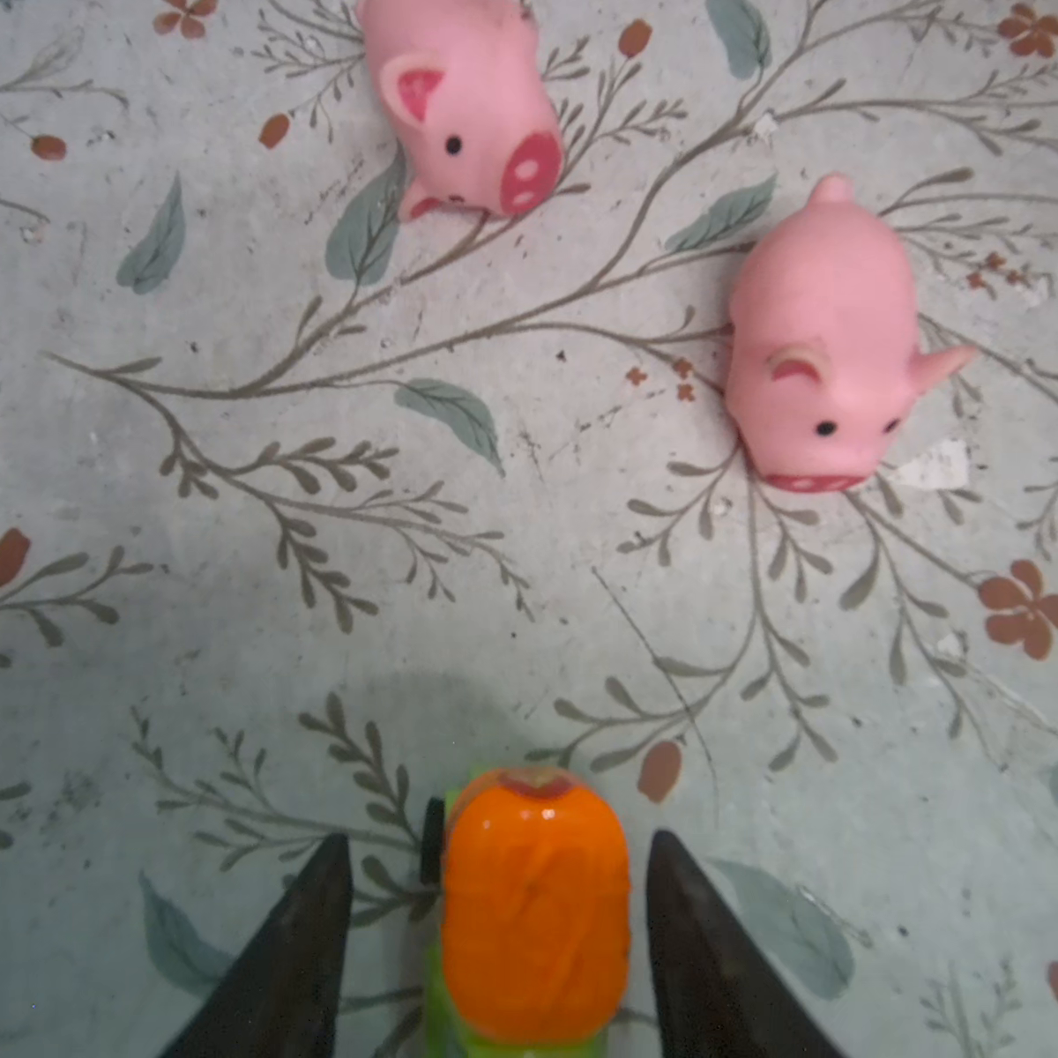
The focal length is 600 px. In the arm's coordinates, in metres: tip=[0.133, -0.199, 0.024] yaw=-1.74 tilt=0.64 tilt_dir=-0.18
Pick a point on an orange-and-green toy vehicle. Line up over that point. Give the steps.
Orange-and-green toy vehicle: at (533, 915)
Spot straight below the gripper: (492, 873)
Offset right in the picture ≈ 0.005 m
Offset up in the picture ≈ 0.001 m
Picture right, in the arm's axes = (cos(yaw), sin(yaw)) = (cos(-1.74), sin(-1.74)) = (-0.168, -0.986)
Picture up, in the arm's axes = (-sin(yaw), cos(yaw)) = (0.986, -0.168)
Move = offset right · picture right + offset up · picture up = 0.005 · (-0.168, -0.986) + 0.001 · (0.986, -0.168) = (0.000, -0.005) m
New position = tip + move = (0.133, -0.199) + (0.000, -0.005) = (0.133, -0.204) m
Distance to move = √(0.000² + (-0.005)²) = 0.005 m
Lined up before moving (within 0.02 m)? 0.005 < 0.02, so yes
